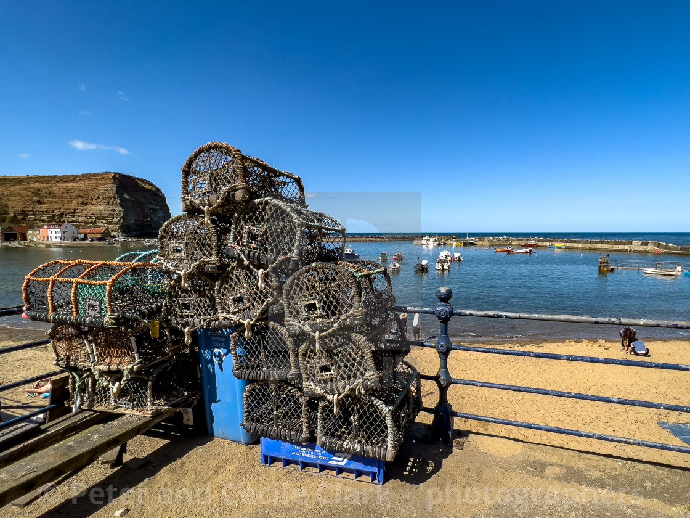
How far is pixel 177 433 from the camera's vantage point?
3.12 meters

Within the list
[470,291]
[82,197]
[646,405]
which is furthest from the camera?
[82,197]

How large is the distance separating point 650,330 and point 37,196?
104900 mm

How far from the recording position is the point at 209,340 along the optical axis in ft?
9.89

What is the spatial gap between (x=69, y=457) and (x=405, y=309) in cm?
266

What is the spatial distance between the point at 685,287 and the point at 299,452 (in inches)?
1343

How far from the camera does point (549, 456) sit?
8.41 ft

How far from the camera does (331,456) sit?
248 cm

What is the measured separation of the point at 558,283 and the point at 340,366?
30.6 meters

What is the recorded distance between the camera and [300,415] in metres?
2.71

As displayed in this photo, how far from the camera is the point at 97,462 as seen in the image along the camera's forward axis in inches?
107

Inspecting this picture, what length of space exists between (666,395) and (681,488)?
20.0ft

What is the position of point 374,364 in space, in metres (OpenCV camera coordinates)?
(0.21, 0.73, 2.23)

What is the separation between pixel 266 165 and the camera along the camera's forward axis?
3.05m

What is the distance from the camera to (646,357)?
9.98 metres

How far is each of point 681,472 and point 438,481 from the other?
5.81 ft

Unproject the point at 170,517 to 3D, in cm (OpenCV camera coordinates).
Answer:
(-115, 171, 213)

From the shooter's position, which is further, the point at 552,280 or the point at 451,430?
the point at 552,280

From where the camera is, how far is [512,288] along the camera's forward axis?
24.5m

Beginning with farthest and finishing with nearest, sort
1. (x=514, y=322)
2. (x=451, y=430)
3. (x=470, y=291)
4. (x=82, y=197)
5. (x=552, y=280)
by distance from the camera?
(x=82, y=197) > (x=552, y=280) > (x=470, y=291) > (x=514, y=322) > (x=451, y=430)

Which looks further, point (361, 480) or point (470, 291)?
point (470, 291)

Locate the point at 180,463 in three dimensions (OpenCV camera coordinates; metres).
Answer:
(-1.36, 1.69, 2.67)

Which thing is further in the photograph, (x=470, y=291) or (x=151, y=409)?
(x=470, y=291)
